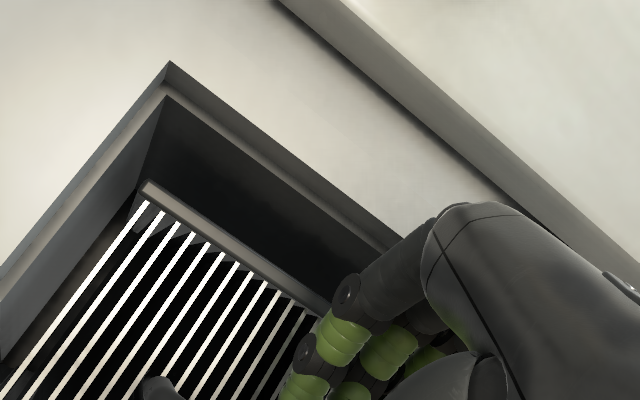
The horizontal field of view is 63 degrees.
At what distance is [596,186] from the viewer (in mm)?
203

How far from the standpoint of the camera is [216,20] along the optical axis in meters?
0.18

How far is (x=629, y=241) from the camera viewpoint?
0.21 meters

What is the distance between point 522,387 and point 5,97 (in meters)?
0.15

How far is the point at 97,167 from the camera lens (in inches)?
7.07

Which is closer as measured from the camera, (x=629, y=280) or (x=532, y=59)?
(x=532, y=59)

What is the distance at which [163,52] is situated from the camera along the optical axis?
17.2cm

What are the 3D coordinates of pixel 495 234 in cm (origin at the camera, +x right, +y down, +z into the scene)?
(3.9, 0.8, 11.7)

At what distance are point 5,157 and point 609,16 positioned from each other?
0.23 m

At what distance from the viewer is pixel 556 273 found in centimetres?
10.0

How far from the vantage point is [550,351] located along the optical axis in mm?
83

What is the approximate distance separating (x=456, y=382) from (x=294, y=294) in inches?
5.85

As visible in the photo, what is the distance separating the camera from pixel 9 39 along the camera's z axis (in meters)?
0.16

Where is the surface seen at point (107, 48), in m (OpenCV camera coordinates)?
(-0.067, -0.048, 0.166)

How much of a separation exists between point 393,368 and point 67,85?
0.14 metres

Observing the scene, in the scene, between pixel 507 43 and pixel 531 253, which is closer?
pixel 531 253

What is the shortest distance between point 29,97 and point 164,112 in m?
0.06

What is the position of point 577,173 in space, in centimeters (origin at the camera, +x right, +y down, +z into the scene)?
(9.8, -1.0, 20.0)

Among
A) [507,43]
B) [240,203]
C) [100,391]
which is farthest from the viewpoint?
[240,203]

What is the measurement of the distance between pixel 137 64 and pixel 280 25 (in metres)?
0.05

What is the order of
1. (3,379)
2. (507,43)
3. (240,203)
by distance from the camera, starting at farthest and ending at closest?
(3,379), (240,203), (507,43)

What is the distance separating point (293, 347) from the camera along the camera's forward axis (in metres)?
0.25

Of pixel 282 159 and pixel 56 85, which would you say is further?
pixel 282 159
